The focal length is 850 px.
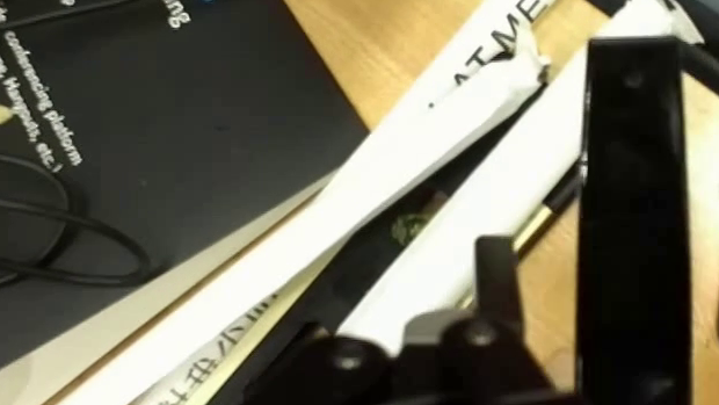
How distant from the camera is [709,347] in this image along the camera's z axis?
8.47 inches

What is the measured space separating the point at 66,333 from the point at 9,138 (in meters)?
0.062

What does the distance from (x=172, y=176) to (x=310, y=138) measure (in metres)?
0.042

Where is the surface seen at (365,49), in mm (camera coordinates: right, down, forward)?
(2, -48, 266)

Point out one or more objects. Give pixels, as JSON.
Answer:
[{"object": "bar", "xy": [634, 210]}]

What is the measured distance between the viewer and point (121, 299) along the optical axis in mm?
254

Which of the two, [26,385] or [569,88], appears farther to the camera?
[26,385]

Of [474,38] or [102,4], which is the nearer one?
[474,38]

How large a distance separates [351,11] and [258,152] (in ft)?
0.176

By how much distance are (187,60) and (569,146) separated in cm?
13.0

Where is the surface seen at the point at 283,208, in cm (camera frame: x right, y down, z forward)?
(-2.2, 0.2, 25.7)

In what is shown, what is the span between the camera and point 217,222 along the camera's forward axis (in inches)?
10.09

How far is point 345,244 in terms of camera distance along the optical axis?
23.5cm

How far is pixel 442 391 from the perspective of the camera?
111 mm

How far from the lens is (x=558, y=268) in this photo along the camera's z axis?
23.2cm

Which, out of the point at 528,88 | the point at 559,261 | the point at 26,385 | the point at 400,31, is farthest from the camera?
the point at 26,385

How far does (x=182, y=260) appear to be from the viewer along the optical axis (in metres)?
0.254

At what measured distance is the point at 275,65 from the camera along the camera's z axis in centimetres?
27.0
